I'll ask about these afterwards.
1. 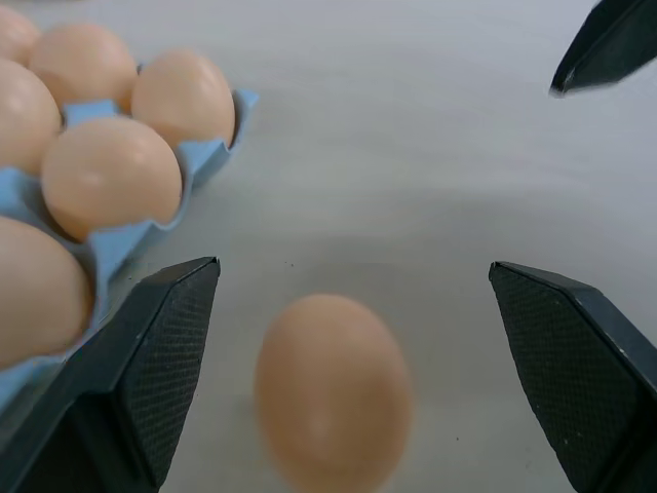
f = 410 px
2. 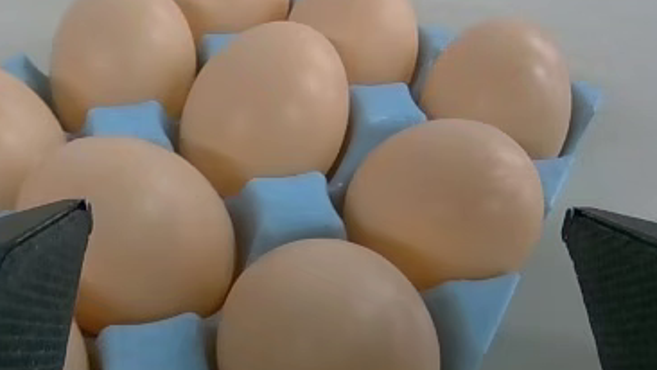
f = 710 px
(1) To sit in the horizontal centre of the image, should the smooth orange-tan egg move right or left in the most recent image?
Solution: left
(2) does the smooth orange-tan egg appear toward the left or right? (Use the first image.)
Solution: left
